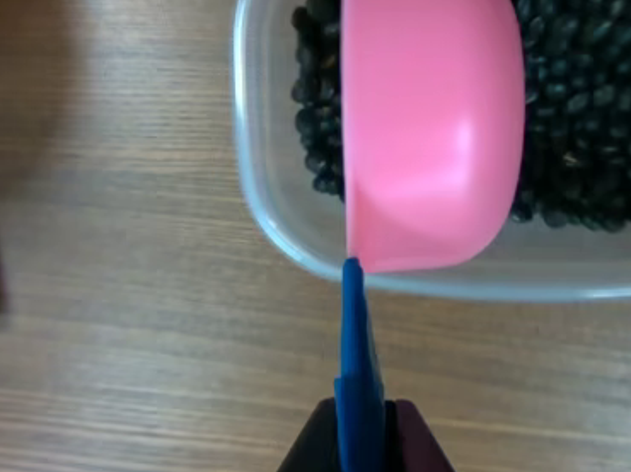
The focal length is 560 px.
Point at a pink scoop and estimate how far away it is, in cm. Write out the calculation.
Pixel: (434, 113)
Edges: (343, 108), (524, 108)
Size in pixels = 524 - 343 = 181 px
True size ≈ 3.9 cm
Distance from the camera = focal length · true size / size in pixels = 560 · 3.9 / 181 = 12.1 cm
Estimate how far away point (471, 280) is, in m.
0.181
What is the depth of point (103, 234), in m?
0.273
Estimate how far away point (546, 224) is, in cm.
21.0
